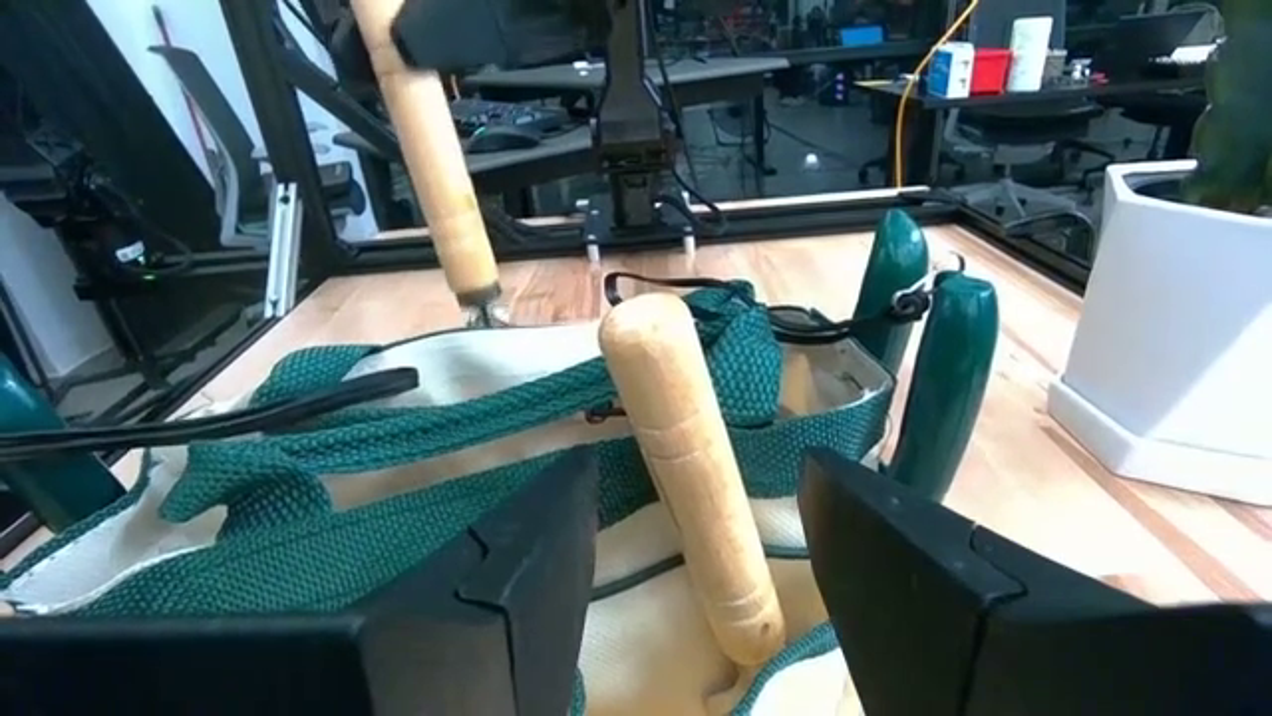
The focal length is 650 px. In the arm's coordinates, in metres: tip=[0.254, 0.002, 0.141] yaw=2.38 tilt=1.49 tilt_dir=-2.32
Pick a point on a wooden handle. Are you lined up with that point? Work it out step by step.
Wooden handle: pixel (412, 90)
Where the gripper would land if lowered straight down: below the image
Error right in the image ≈ -0.072 m
Error up in the image ≈ 0.100 m
Image right, in the arm's axes = (cos(yaw), sin(yaw)) = (cos(2.38), sin(2.38)) = (-0.724, 0.690)
Image up, in the arm's axes = (-sin(yaw), cos(yaw)) = (-0.690, -0.724)
Move = error right × image right + error up × image up = -0.072 × (-0.724, 0.690) + 0.100 × (-0.690, -0.724) = (-0.017, -0.122) m
Goal = tip + move = (0.254, 0.002) + (-0.017, -0.122) = (0.237, -0.120) m
Distance to move = √((-0.017)² + (-0.122)²) = 0.123 m
Lined up (within 0.02 m)? 0.123 ≥ 0.02, so no
